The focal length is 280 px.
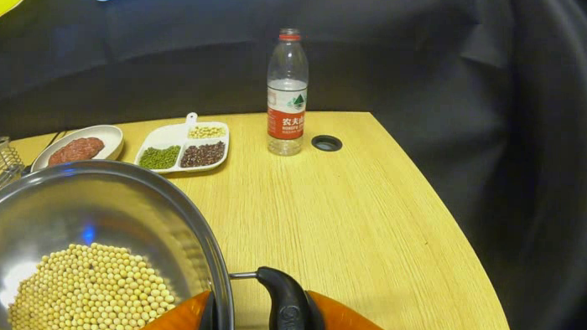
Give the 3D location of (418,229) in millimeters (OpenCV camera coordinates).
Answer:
(160, 87, 308)

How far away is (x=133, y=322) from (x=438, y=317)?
0.27 metres

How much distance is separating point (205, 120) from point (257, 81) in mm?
142

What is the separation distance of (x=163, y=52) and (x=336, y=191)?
1.437ft

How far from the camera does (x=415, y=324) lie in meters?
0.20

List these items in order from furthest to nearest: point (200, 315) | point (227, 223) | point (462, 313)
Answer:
point (227, 223), point (462, 313), point (200, 315)

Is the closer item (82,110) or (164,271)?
(164,271)

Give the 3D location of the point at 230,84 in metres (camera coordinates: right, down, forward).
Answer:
(-0.123, -0.189, 0.516)

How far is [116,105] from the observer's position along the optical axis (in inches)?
19.48

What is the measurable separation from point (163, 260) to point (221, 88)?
441mm

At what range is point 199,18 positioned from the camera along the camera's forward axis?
420mm

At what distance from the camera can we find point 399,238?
29.4cm

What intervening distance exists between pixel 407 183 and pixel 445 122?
1.037ft

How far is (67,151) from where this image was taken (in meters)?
0.37

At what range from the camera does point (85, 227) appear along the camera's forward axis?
175 millimetres

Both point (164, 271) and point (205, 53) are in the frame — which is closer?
point (164, 271)

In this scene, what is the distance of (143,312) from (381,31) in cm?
61.3

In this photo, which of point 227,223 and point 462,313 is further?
point 227,223

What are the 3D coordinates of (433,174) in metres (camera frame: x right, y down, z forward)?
(0.363, 0.021, 0.632)

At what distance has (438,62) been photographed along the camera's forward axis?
0.51 m

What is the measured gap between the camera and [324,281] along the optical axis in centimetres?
24.3

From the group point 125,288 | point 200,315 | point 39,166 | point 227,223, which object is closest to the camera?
point 200,315

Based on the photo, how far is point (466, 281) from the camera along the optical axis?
0.774 ft
